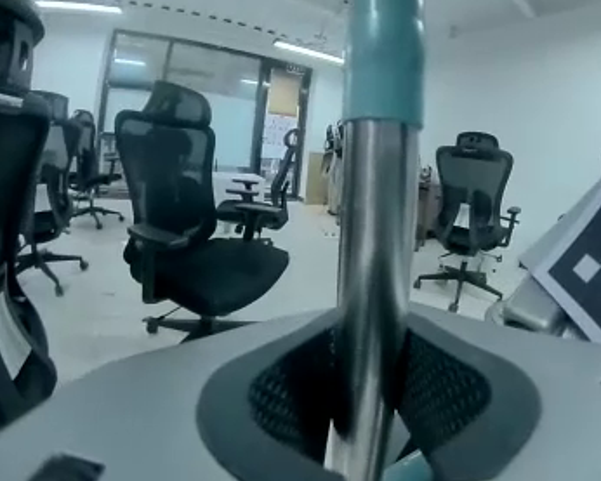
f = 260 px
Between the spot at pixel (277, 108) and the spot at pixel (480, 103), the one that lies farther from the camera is the spot at pixel (277, 108).
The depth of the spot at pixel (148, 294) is 2.9 ft.
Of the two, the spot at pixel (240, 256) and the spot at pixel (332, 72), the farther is the spot at pixel (332, 72).
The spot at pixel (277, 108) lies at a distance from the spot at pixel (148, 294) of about 14.2 ft.
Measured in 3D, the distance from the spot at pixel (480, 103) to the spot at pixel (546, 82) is 2.7 ft.
